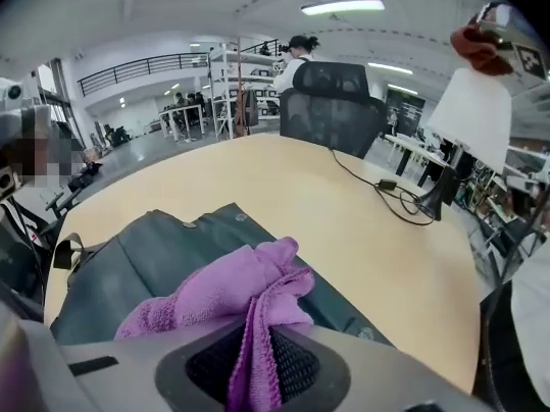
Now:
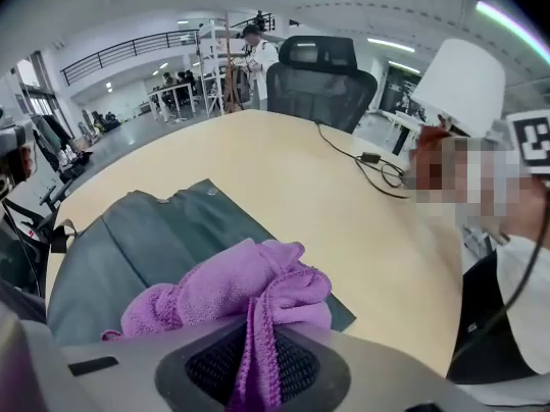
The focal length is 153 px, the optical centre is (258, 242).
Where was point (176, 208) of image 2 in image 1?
[203, 233]
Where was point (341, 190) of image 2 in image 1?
[365, 218]
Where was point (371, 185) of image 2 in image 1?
[391, 212]
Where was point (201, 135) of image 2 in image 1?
[218, 156]
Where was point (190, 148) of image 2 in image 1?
[208, 169]
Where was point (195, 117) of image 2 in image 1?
[204, 139]
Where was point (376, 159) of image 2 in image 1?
[392, 186]
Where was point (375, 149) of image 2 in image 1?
[389, 175]
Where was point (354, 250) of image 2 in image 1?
[386, 280]
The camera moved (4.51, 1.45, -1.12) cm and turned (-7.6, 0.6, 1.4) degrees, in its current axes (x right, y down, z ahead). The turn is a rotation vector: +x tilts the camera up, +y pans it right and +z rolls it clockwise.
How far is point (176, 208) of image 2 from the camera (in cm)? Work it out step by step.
Same point in image 1: (203, 233)
Lens distortion: too large to triangulate
Depth ≈ 21.0 cm
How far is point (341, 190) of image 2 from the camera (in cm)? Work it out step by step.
Same point in image 1: (365, 218)
Lens distortion: too large to triangulate
Depth ≈ 27.1 cm
